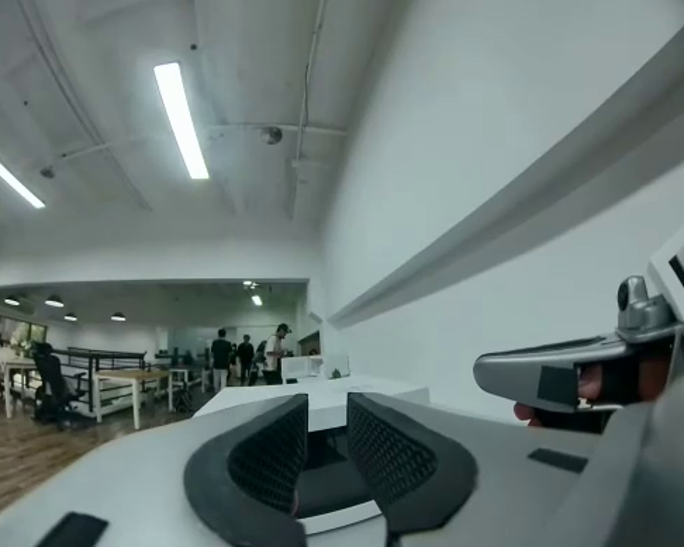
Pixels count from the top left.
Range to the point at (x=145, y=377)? ~2.10 m
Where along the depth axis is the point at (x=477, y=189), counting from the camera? ~0.62 m
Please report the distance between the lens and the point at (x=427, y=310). ~1.11 m
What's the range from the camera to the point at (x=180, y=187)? ~2.46 m
